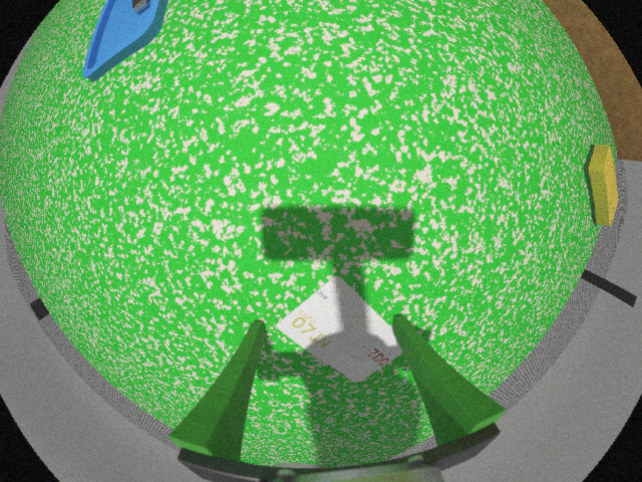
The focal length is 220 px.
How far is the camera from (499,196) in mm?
118

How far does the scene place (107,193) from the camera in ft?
0.349

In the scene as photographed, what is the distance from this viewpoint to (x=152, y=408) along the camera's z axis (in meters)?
0.173

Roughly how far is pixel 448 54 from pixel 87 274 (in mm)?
343

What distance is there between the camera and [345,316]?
0.440ft

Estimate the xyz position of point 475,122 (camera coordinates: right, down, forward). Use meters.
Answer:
(0.101, -0.078, 0.105)

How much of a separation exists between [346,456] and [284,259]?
0.306m

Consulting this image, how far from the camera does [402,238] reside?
123 millimetres

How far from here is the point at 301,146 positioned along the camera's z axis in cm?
10.8

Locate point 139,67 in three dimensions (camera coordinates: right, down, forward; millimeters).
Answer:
(-130, -124, 84)

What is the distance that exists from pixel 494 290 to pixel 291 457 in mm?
323

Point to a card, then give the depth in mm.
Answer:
[342,330], 137 mm

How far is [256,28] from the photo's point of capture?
3.38 inches

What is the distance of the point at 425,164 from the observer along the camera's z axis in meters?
0.112

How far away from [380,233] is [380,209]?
0.045ft
